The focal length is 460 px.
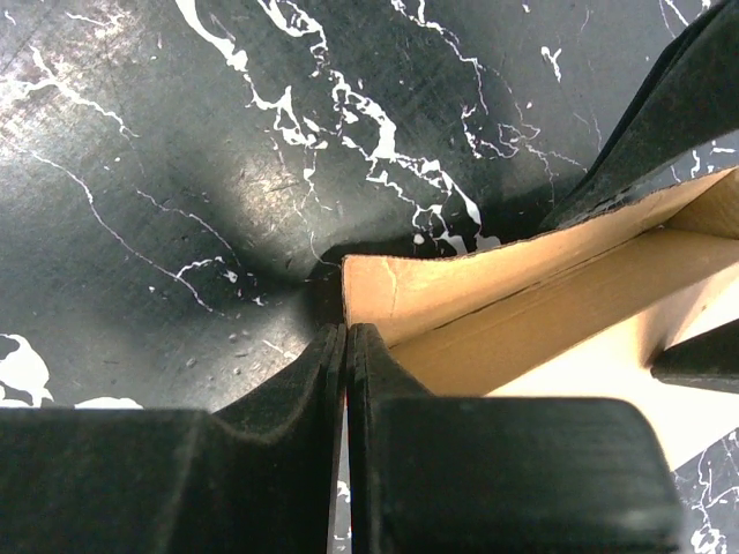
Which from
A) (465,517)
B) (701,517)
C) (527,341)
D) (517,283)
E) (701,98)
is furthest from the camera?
(701,517)

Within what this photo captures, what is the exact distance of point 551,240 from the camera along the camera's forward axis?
0.600 feet

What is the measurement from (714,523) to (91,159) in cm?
47.5

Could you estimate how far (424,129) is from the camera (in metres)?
0.170

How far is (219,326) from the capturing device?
0.160 m

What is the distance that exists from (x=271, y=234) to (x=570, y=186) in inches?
5.35

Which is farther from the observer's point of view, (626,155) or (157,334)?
(157,334)

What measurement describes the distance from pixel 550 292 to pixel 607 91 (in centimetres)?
9.3

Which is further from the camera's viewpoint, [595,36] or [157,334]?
[595,36]

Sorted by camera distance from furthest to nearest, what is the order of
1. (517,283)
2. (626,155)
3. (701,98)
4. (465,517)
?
(517,283)
(626,155)
(701,98)
(465,517)

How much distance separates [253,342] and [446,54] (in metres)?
0.127

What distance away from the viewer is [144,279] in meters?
0.147

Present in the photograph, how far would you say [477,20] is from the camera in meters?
0.166

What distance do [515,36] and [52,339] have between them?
0.640 feet

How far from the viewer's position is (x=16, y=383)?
0.460ft

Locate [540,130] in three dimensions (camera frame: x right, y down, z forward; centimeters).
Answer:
(7.2, -6.3, 19.0)

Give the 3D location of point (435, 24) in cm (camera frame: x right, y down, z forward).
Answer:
(2.3, -9.1, 16.1)

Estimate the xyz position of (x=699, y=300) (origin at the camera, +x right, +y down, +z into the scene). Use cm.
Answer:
(13.2, 0.8, 18.0)

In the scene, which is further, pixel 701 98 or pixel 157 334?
pixel 157 334

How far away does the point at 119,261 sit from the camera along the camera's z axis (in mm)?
142

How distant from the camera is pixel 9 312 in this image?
13.4cm

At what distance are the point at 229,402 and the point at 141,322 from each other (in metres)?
0.044

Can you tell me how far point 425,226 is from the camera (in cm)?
18.1
